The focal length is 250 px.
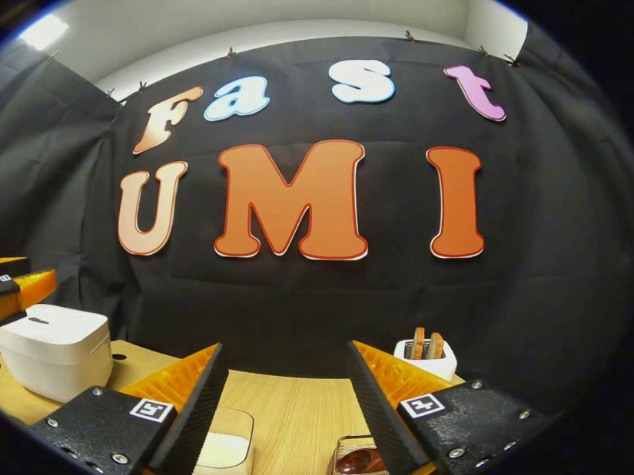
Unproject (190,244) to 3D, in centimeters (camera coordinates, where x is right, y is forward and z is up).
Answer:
(-31.3, 55.4, -2.0)

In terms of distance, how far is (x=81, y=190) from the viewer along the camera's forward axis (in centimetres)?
62.4

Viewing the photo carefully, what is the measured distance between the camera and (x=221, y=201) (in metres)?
0.556

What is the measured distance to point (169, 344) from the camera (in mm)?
562

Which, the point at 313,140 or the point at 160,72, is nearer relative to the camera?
the point at 313,140

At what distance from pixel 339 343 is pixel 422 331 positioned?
201 millimetres

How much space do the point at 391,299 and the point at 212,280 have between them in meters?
0.426

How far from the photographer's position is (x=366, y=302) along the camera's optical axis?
533 mm

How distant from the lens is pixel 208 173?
1.854 ft

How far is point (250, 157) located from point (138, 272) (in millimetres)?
491

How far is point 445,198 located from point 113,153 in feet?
3.617

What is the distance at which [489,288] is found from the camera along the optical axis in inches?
19.75

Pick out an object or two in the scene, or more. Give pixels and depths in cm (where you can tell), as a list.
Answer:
- wire chopstick holder (356,466)
- white rice container (221,447)
- white toaster (425,355): 41.1 cm
- wooden table (294,417): 36.0 cm

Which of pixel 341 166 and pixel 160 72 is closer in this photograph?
pixel 341 166

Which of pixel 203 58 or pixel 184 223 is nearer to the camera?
pixel 184 223

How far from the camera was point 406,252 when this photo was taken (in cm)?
53.2

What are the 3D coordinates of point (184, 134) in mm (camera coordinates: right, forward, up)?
(-381, 592, 351)

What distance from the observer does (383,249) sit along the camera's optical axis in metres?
0.535
